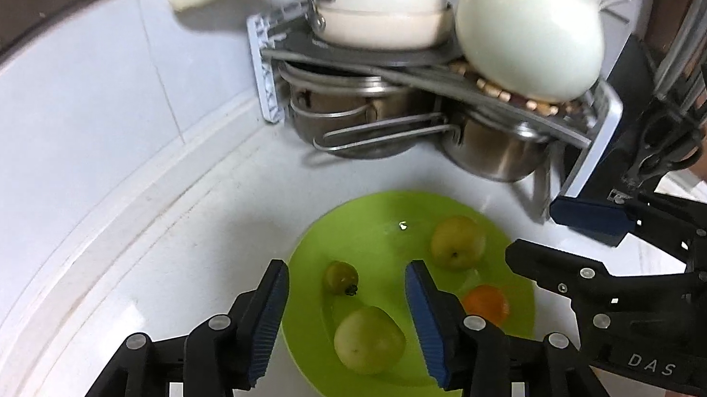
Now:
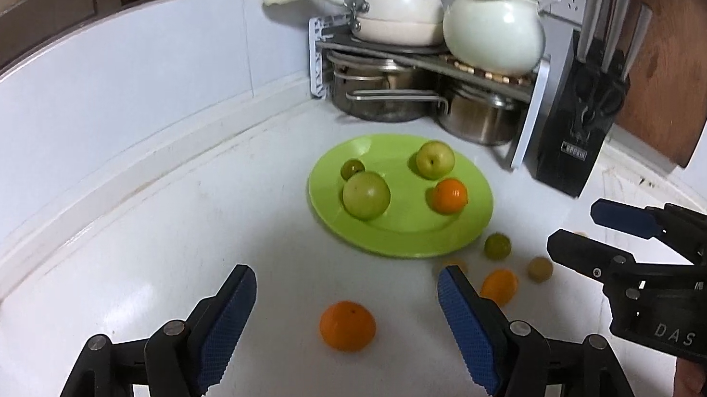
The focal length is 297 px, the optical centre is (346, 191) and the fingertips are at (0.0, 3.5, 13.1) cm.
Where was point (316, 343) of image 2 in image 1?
out of view
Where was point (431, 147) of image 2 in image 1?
[453, 232]
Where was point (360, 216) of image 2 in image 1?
[367, 373]
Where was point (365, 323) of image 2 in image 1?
out of view
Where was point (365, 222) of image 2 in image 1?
[374, 377]
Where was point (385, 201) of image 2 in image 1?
[400, 350]
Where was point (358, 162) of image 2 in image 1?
[348, 268]
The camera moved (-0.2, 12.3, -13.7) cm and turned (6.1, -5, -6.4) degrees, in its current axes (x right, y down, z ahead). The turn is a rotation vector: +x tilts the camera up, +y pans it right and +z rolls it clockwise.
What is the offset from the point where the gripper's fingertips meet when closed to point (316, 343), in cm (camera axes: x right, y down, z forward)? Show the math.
In image 1: out of view, so can't triangulate
Depth ~ 22.0 cm
Right of the camera ~ -2.5 cm
Down from the camera ~ 12.4 cm
Offset = (right, down, depth) - fingertips = (-2.5, 12.4, 22.0) - (0.0, 3.5, 13.1) = (-2.5, 8.9, 8.9) cm
Would the fingertips close on that exact spot? no
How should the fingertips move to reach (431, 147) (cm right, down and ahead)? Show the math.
In image 1: (453, 232)
Lens distortion: small
With the camera's turn undone = (453, 232) rotated by (-6.1, 5, 6.4) degrees = (479, 281)
Shift in y = 281 - 147 = 134 px
Pixels from centre = 281 - 191 = 90 px
Depth = (focal length * move down - pixels from centre * move ahead) / shift = (297 * 12.3 - 90 * (-13.7)) / 134 = (3653.1 - (-1233)) / 134 = 4886.1 / 134 = 36.5 cm
Right of the camera ~ 10.8 cm
Down from the camera ~ -5.7 cm
Offset = (right, down, depth) - fingertips = (10.8, -5.7, 36.5) - (0.0, 3.5, 13.1) = (10.8, -9.2, 23.4) cm
Would the fingertips close on that exact spot? no
